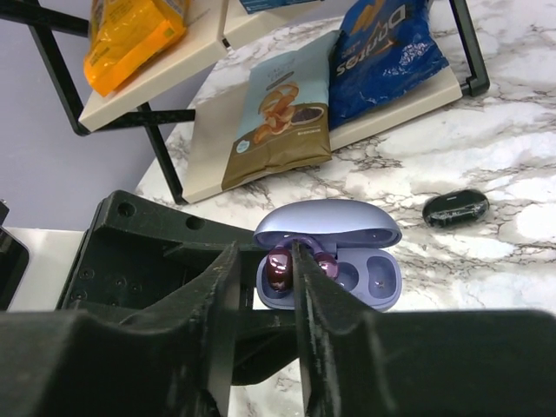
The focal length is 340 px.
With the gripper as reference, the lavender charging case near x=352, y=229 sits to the right.
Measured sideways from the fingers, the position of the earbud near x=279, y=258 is 0.2 inches to the right.
